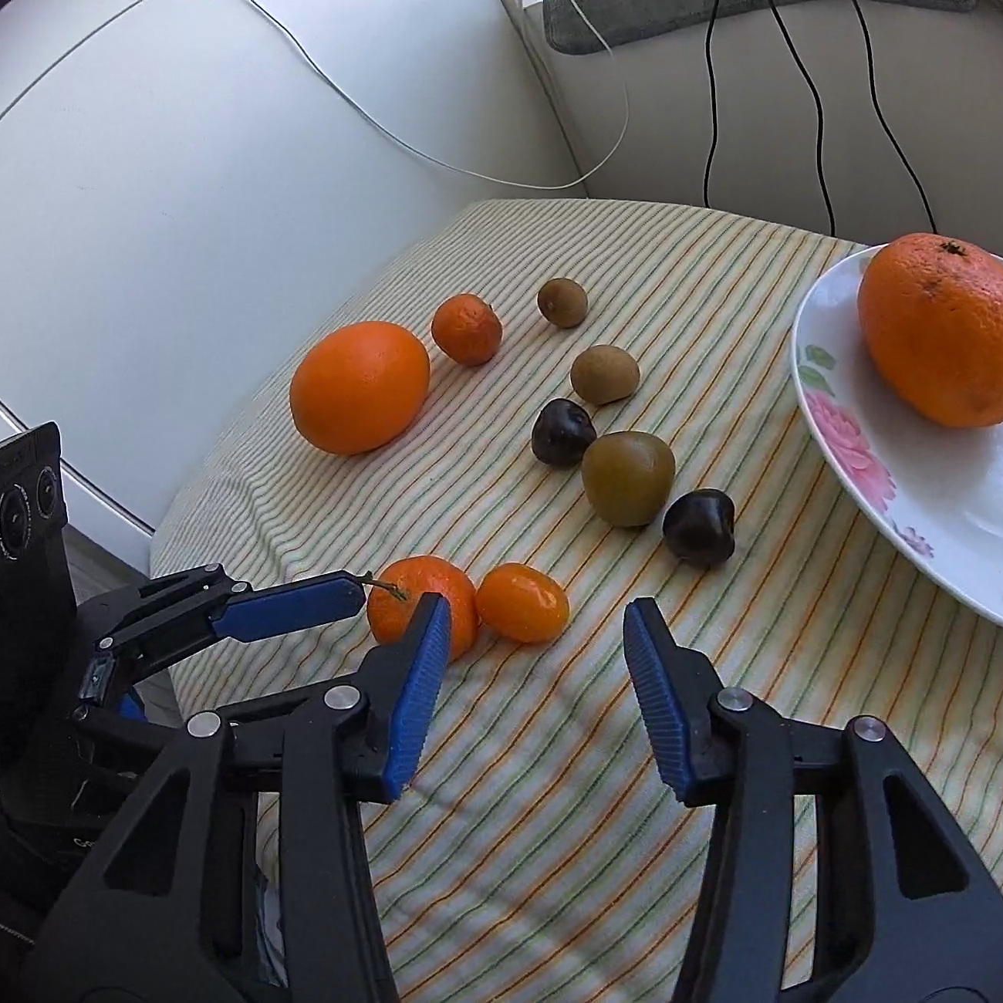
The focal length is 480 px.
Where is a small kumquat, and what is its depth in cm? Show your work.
Location: (521, 602)
Edges: (480, 584), (566, 627)
Apparent size = sqrt((566 - 480)^2 + (627 - 584)^2) = 96 px
True size: about 2.9 cm
Distance from the camera = focal length * true size / apparent size = 480 * 2.9 / 96 = 14.5 cm
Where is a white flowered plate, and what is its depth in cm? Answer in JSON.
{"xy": [861, 471], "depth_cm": 10.9}
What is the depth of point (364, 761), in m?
0.061
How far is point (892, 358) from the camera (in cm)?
11.5
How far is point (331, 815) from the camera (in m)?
0.048
